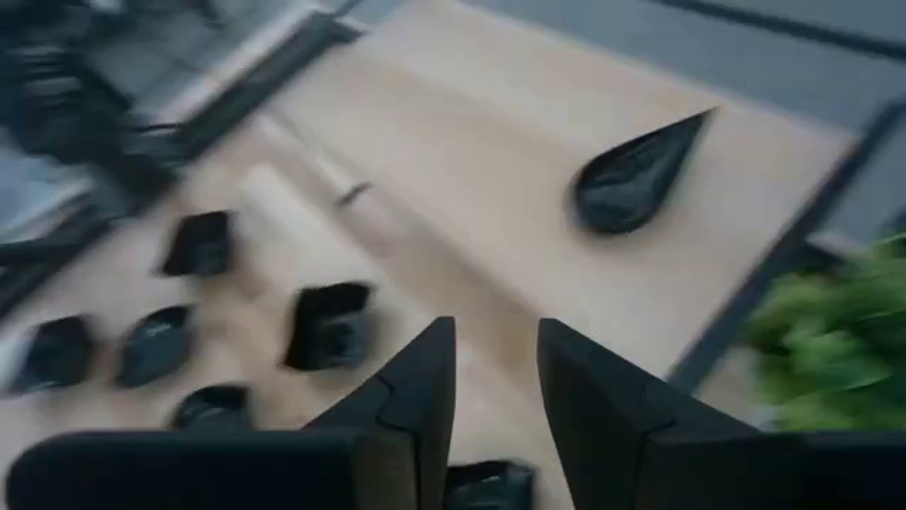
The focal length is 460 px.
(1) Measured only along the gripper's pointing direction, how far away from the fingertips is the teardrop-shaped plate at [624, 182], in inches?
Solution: About 6.5 inches
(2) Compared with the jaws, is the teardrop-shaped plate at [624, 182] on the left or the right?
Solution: Right
